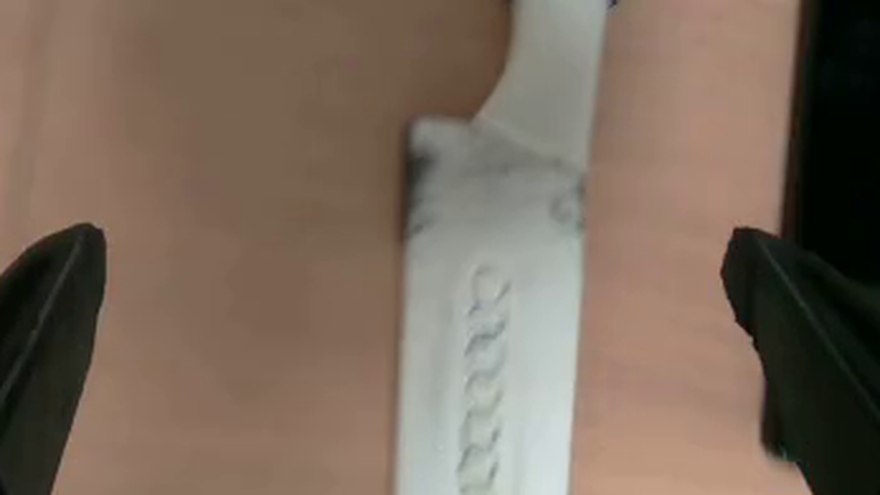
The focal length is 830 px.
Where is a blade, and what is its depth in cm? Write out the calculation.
Location: (495, 196)
Opposite edges: (398, 410), (570, 419)
Size in the image = sqrt((570 - 398)^2 + (419 - 410)^2) = 172 px
Real size: about 4.5 cm
Depth = focal length * real size / size in the image = 830 * 4.5 / 172 = 21.7 cm
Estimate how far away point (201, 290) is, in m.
0.225
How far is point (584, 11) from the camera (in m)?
0.222
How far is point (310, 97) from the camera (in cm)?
23.1
